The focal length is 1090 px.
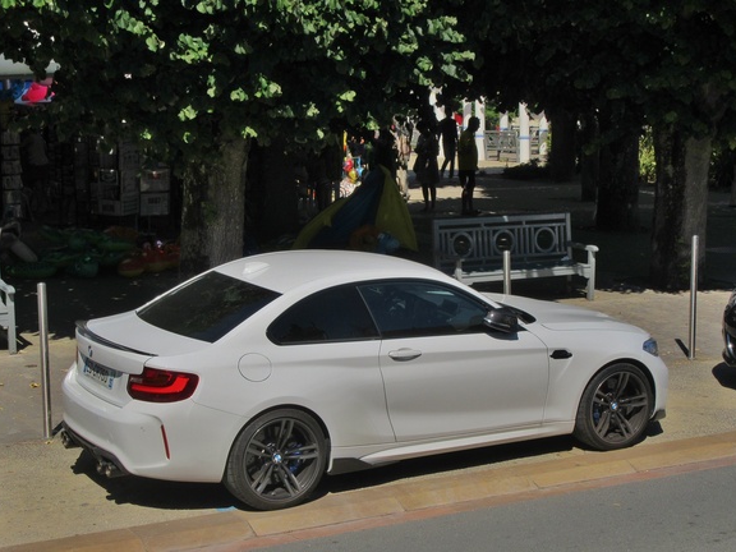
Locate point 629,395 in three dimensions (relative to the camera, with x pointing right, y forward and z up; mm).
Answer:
(1915, 7992, -876)

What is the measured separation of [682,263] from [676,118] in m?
2.42

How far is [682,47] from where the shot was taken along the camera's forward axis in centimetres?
1191

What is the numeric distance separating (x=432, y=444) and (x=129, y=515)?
1.99 metres

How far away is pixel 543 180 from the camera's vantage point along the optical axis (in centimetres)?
3080

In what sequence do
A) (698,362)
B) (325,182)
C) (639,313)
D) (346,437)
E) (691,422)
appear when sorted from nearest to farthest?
(346,437), (691,422), (698,362), (639,313), (325,182)

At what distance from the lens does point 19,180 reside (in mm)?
19142

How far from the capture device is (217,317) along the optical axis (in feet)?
22.8

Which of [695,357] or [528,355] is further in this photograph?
[695,357]

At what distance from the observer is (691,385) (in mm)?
9986

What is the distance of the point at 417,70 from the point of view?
10596mm

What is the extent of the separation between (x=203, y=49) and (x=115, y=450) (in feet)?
13.7

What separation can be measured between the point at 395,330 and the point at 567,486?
1.60 meters

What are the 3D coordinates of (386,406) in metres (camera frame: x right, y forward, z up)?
(0.12, 6.97, -0.83)

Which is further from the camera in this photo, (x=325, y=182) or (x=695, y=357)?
(x=325, y=182)

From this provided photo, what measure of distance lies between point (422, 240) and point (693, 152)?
563 centimetres

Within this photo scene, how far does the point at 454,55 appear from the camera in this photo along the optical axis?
1083cm

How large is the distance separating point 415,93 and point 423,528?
824cm

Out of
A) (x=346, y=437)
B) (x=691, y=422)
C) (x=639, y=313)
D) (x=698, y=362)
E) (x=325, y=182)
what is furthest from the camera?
(x=325, y=182)

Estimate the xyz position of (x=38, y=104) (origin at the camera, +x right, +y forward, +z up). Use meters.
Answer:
(-5.30, 17.69, 2.77)

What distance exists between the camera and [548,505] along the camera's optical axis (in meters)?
7.01

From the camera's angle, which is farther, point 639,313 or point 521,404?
point 639,313

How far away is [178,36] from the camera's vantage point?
31.5 feet
